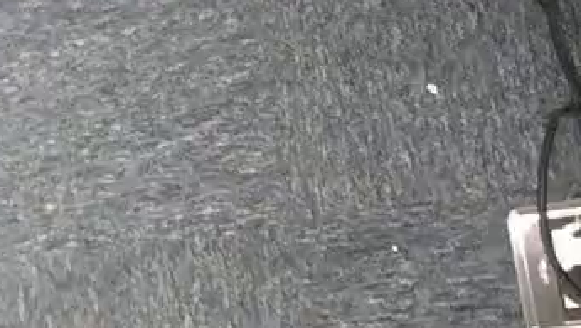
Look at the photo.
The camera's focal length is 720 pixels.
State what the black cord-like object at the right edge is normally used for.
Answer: Carrying power or signals
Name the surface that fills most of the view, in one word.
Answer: Carpet
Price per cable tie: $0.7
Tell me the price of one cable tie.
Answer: One cable tie costs $0.7.
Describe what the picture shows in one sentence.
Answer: A grey, streaky carpet with two small white specks on it fills most of the view, with a black cable and part of a pale, shiny object at the right edge.
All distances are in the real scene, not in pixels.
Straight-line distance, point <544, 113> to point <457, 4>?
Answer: 4.9 in
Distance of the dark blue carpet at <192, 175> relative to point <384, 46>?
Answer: 8.9 in
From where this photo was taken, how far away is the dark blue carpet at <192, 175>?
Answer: 28.5 in
